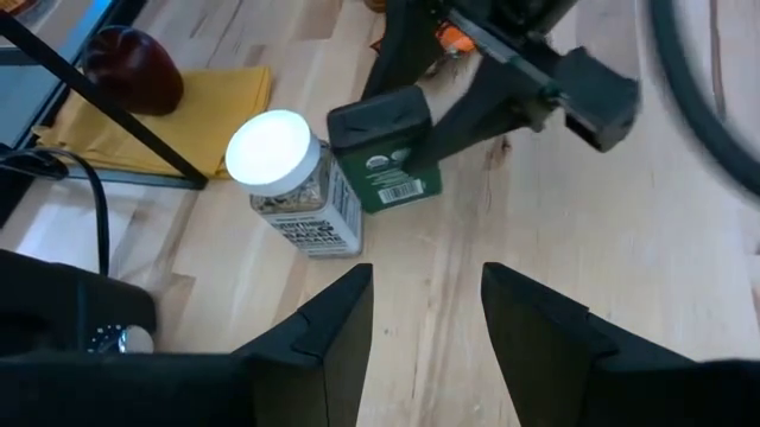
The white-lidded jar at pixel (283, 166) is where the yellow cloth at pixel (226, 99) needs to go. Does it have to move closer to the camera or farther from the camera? Closer
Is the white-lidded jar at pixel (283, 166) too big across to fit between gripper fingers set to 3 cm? Yes
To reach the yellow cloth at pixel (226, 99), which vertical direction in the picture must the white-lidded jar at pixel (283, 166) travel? Up
